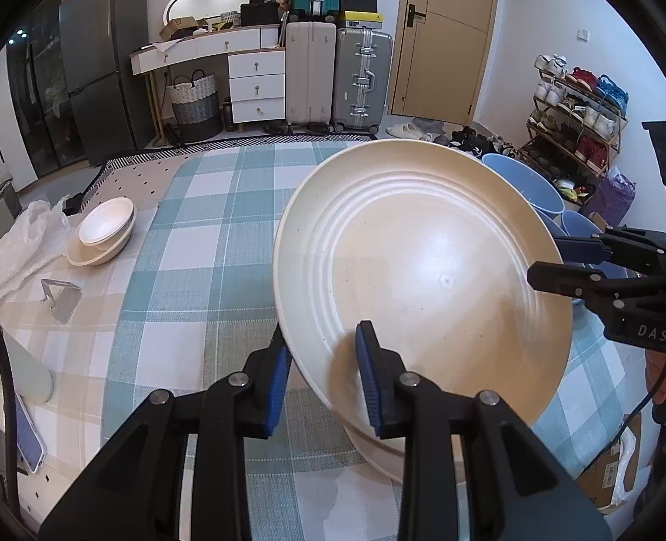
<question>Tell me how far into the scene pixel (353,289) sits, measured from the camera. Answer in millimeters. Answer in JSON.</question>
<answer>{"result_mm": 162}</answer>
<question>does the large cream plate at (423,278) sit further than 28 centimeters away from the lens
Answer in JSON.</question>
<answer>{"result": false}</answer>
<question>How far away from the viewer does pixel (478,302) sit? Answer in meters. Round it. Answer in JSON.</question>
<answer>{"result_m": 0.18}</answer>
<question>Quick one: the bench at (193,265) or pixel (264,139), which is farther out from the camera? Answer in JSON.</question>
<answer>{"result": "pixel (264,139)"}</answer>
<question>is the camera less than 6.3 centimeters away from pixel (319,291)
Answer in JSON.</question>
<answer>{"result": false}</answer>
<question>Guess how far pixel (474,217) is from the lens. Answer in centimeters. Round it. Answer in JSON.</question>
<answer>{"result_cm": 20}</answer>
